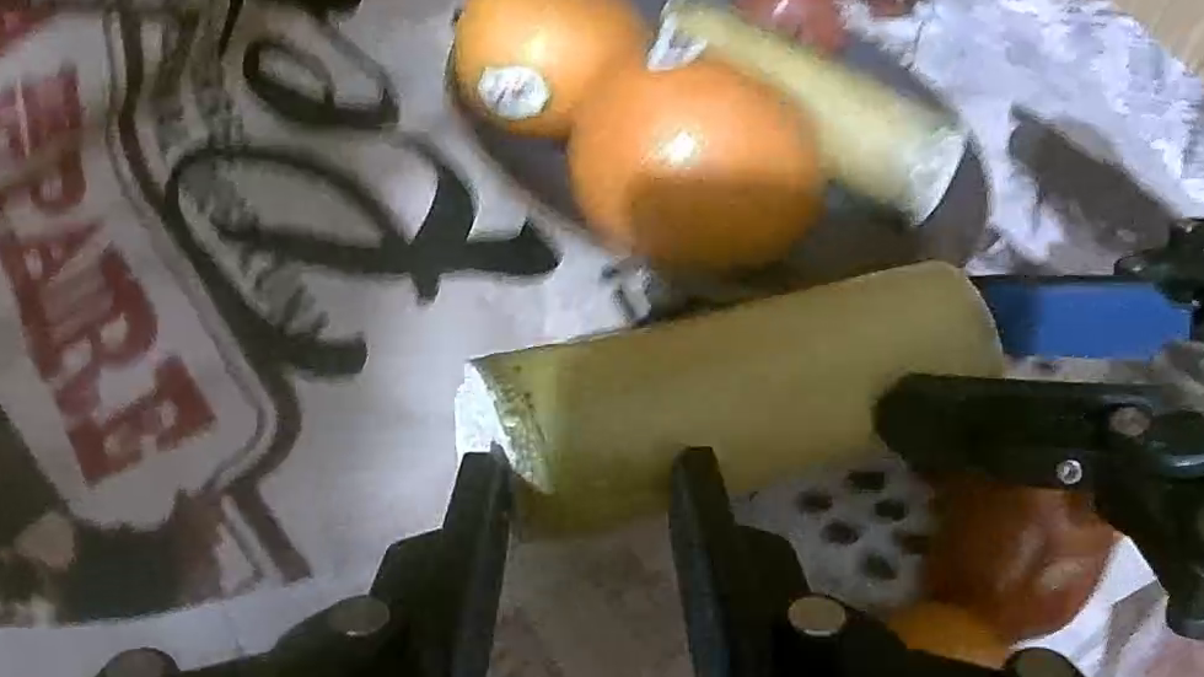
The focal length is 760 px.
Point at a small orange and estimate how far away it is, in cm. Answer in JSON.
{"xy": [691, 162], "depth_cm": 16.4}
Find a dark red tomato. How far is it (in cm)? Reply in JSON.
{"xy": [786, 1], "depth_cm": 26.1}
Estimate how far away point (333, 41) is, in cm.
25.7
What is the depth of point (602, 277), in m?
0.214
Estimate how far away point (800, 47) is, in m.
0.240
